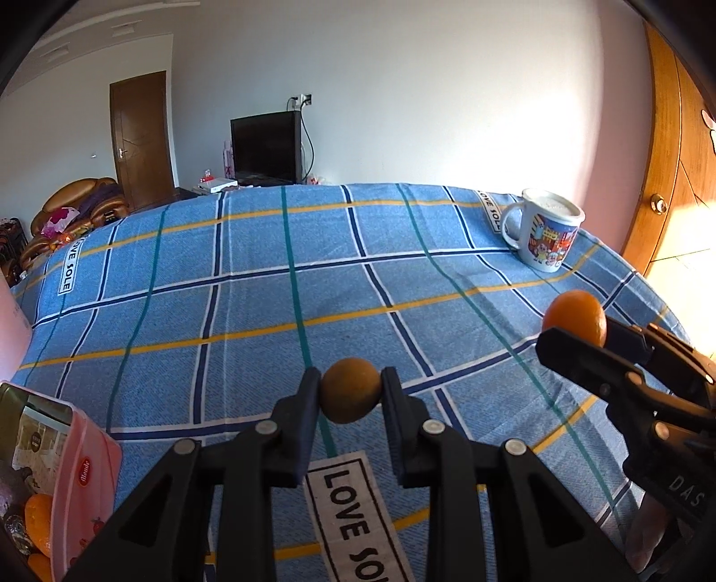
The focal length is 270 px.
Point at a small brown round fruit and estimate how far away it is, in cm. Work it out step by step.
Pixel: (350, 390)
Edges: (320, 391), (381, 391)
Apparent span = 381 − 320 = 61 px
Real span ≈ 2.4 cm
Distance from the camera = focal length × real span ÷ apparent span = 270 × 2.4 ÷ 61 = 10.6 cm
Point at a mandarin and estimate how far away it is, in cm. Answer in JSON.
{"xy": [575, 317], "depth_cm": 8.8}
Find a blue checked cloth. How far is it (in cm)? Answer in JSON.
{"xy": [269, 291], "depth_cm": 24.2}
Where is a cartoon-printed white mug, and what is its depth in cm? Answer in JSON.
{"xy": [544, 235], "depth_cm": 28.2}
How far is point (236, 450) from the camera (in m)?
0.07
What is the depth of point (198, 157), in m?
2.49
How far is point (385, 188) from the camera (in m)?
0.34
